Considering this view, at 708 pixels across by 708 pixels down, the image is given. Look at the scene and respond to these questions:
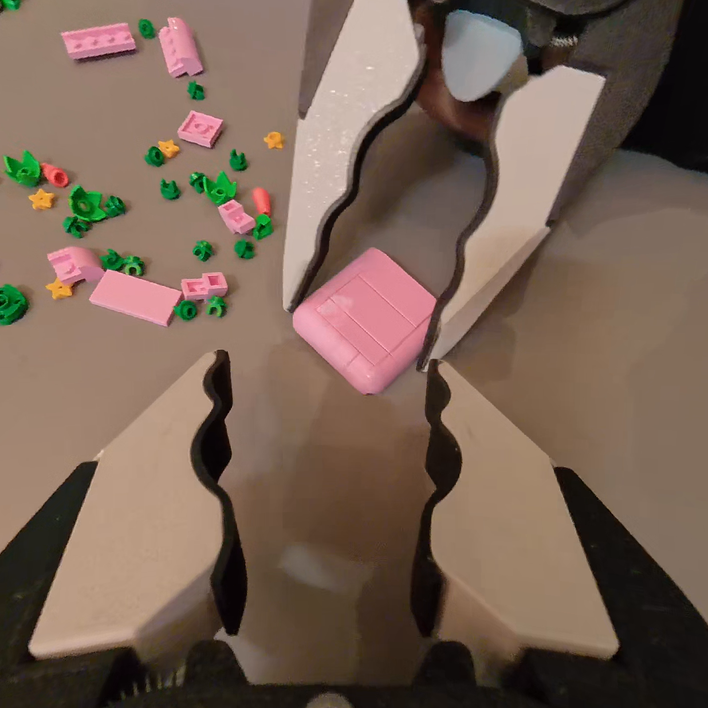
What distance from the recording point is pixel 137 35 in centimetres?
26.5

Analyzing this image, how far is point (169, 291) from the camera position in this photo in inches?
7.37

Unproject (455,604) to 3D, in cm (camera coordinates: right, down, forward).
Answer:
(1.5, 3.8, 6.6)

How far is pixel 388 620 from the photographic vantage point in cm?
14.1

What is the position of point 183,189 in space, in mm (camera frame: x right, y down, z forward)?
(-78, -72, 218)

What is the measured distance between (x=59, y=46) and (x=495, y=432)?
294mm

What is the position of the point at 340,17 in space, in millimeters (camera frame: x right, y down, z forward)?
(-4, -97, 149)

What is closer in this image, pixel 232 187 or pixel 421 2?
pixel 421 2

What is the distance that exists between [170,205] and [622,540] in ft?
0.69

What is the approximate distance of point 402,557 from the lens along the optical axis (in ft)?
0.49

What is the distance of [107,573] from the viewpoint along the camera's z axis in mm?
65

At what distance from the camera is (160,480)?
0.08m

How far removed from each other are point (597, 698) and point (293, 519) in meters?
0.11

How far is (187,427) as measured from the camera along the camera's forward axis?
0.10 m

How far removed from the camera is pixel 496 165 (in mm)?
154

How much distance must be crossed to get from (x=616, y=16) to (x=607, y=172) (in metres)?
0.13

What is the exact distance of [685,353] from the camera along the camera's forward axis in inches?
8.15

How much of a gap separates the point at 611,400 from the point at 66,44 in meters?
0.31
